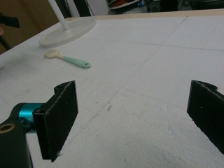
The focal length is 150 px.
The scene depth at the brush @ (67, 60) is 357 mm.
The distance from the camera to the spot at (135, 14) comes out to 459 mm.
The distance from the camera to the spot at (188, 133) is 142 mm.
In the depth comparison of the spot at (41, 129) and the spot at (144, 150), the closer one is the spot at (41, 129).
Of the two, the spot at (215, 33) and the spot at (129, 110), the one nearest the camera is the spot at (129, 110).
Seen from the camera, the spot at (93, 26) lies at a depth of 497 mm.
